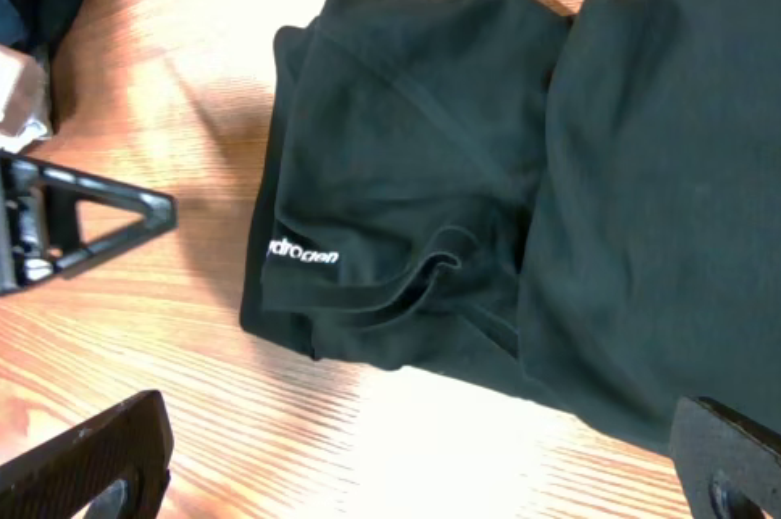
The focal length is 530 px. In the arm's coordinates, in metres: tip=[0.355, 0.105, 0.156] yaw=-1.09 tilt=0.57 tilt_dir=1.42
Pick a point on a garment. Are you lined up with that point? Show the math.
Garment: pixel (718, 261)
Where the gripper would land: (588, 282)
Error right in the image ≈ 0.048 m
Error up in the image ≈ 0.011 m
Image right, in the arm's axes = (cos(yaw), sin(yaw)) = (cos(-1.09), sin(-1.09)) = (0.462, -0.887)
Image up, in the arm's axes = (-sin(yaw), cos(yaw)) = (0.887, 0.462)
Move = error right × image right + error up × image up = 0.048 × (0.462, -0.887) + 0.011 × (0.887, 0.462) = (0.032, -0.037) m
Target = tip + move = (0.355, 0.105) + (0.032, -0.037) = (0.387, 0.068) m
Length of the move = √(0.032² + (-0.037)²) = 0.049 m
Lined up (within 0.02 m)? 0.049 ≥ 0.02, so no
